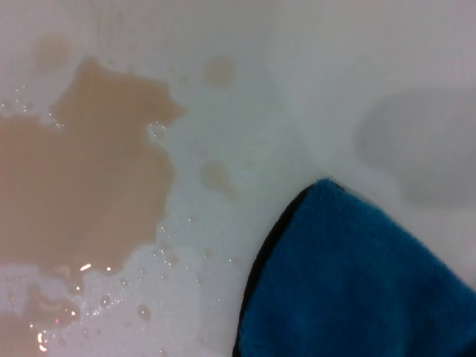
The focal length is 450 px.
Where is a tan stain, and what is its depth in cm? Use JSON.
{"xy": [86, 184], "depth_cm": 20.9}
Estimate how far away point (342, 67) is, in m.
0.222
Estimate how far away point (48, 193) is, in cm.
20.7
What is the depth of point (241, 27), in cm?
21.3
